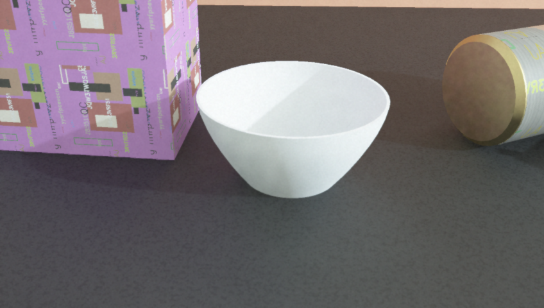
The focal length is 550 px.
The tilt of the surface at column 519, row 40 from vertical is 76 degrees.
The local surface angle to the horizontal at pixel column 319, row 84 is 70 degrees.
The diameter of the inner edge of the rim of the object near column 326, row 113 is 0.11 m.
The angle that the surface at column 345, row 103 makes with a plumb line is 25 degrees.
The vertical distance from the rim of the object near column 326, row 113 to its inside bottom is 0.04 m.
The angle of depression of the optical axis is 29 degrees.
